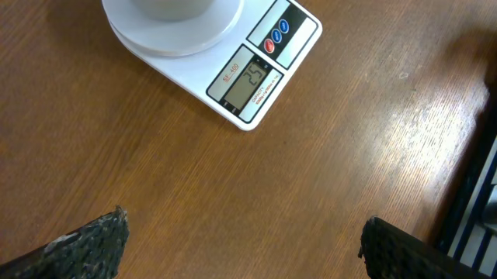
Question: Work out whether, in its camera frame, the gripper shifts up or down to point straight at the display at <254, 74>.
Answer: up

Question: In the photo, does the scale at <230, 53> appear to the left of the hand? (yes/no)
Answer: yes

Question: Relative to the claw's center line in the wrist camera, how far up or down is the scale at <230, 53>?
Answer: 3.8 centimetres up

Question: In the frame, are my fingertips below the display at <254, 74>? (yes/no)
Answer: yes

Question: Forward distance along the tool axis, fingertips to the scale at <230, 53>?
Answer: ~20.6 centimetres

